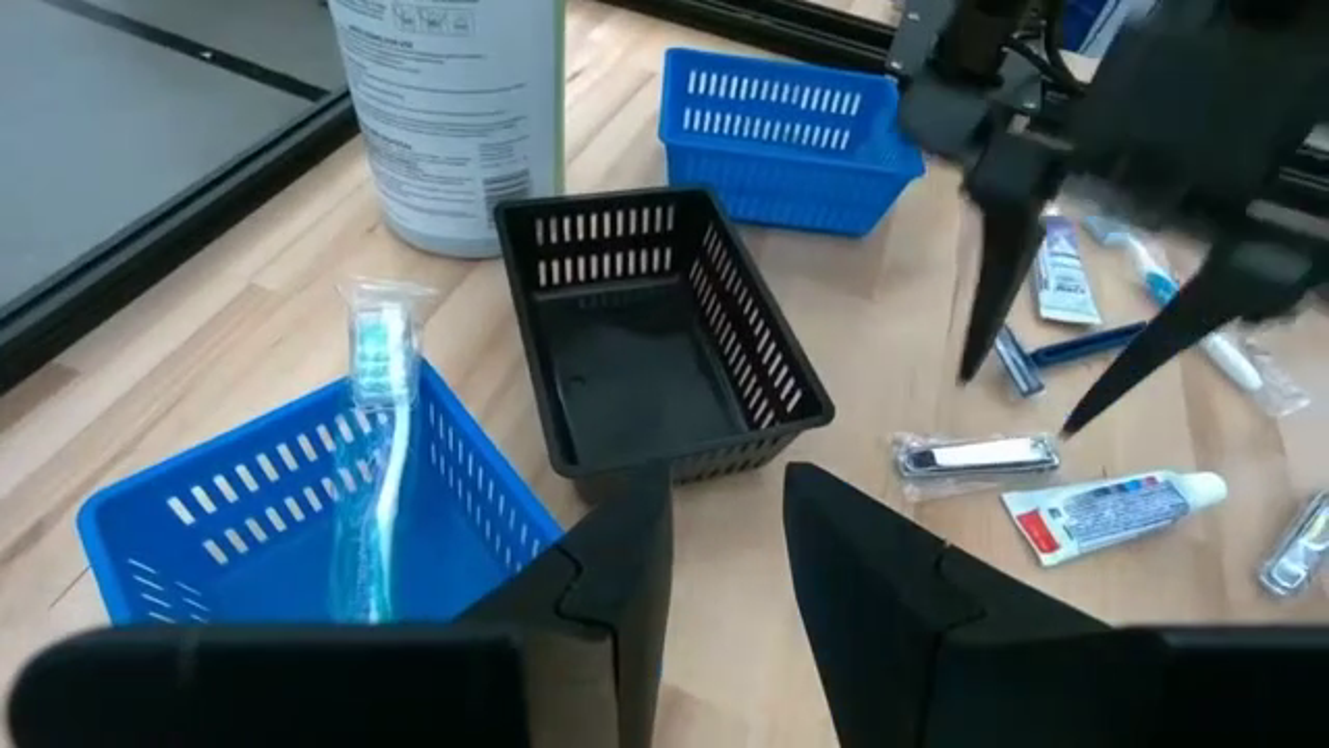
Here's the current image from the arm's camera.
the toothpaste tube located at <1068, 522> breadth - 3.0cm
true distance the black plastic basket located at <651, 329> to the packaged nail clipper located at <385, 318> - 14.5cm
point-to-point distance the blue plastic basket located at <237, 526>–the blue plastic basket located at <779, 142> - 40.6cm
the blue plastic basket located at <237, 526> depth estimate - 24.3cm
